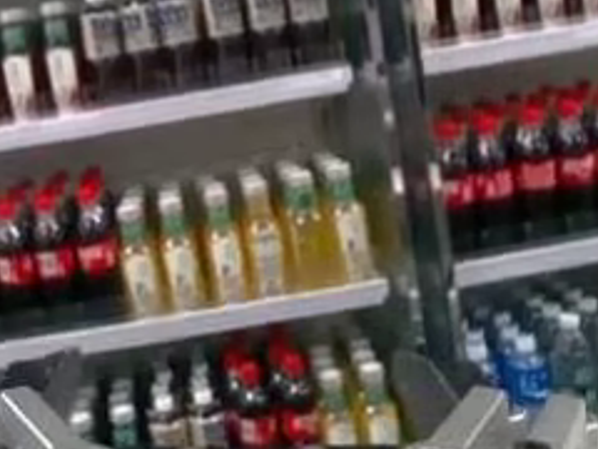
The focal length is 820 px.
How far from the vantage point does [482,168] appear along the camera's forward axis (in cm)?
143.1

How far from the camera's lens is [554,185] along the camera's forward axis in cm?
145.4

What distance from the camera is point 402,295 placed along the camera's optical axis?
1345mm

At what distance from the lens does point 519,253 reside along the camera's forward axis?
141.4 centimetres

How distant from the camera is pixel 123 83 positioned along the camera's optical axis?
4.413 ft

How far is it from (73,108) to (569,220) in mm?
863

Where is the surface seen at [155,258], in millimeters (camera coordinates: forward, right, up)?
(1359, -242, -55)

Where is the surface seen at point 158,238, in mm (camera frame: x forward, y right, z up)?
(1375, -241, -22)

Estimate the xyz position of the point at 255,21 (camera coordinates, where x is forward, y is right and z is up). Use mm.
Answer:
(1356, -76, 338)

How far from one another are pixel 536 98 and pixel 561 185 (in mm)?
227

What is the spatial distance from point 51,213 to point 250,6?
1.570 feet

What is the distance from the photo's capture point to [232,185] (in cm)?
145.6

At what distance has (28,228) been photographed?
1.328 meters

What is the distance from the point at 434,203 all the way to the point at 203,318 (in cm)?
40.9

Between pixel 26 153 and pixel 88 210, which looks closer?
pixel 88 210

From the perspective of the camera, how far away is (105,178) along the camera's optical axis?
1.591 metres

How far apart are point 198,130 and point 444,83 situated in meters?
0.493

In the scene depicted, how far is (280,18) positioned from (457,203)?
1.401 ft

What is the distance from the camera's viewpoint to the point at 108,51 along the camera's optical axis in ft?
4.318
